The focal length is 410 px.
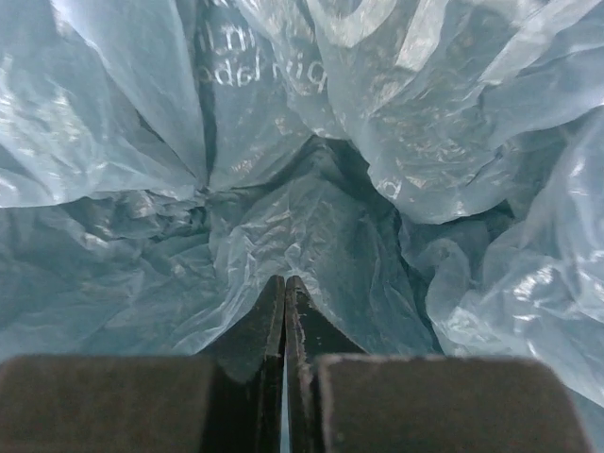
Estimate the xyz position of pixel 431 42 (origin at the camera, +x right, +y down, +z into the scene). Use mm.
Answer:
(38, -54, 122)

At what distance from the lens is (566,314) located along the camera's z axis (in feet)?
0.422

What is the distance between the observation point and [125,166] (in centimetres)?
15.1

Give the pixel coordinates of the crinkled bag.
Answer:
(120,142)

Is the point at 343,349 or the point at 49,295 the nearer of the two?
the point at 343,349

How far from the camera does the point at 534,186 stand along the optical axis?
15.4 cm

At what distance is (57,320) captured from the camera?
166mm

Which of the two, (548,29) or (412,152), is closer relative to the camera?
(548,29)

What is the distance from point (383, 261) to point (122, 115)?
16.0 cm

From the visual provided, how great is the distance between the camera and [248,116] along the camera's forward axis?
0.194 m

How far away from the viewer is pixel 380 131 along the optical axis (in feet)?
0.489

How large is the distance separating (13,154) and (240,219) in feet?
0.425

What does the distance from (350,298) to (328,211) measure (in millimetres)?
52

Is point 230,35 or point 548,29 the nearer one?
point 548,29

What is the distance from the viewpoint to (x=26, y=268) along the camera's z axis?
0.539 feet

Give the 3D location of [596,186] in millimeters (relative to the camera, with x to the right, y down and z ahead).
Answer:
(85, -12, 120)

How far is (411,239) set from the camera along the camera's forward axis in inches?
9.04

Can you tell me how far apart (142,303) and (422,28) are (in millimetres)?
165
